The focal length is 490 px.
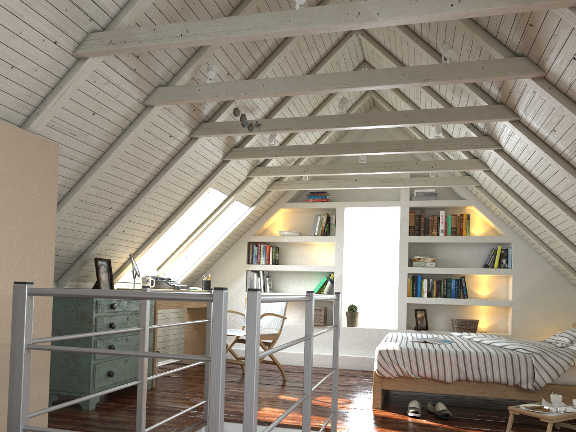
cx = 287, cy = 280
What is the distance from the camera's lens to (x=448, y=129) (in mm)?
4089

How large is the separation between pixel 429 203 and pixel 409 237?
42 cm

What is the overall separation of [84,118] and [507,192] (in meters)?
3.22

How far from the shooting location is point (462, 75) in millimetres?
2402

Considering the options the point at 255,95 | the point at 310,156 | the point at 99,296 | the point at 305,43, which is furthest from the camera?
the point at 310,156

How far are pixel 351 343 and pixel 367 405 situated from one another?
182cm

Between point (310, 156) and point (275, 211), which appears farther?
point (275, 211)

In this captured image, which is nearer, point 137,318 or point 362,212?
point 137,318

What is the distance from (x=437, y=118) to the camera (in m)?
3.01

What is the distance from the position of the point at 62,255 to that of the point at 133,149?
3.21ft

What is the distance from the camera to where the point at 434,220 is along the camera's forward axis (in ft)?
17.3

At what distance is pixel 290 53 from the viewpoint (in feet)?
11.5

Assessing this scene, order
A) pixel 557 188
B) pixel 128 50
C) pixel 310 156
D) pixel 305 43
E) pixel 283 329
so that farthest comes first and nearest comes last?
1. pixel 283 329
2. pixel 310 156
3. pixel 305 43
4. pixel 557 188
5. pixel 128 50

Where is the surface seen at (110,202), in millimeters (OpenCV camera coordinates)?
(-1219, -536, 3396)

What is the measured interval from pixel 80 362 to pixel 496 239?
4.07 meters

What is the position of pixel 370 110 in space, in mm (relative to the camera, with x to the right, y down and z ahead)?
(914, -1871, 5452)

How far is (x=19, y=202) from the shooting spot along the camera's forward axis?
2310 mm

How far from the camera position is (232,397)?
3770mm

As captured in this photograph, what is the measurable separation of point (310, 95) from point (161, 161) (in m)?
1.51

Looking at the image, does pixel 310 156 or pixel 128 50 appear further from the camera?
pixel 310 156

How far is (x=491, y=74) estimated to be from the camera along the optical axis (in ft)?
7.77

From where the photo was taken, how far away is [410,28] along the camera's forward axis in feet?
10.2

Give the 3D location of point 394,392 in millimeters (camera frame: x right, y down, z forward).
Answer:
(887, 942, 4138)
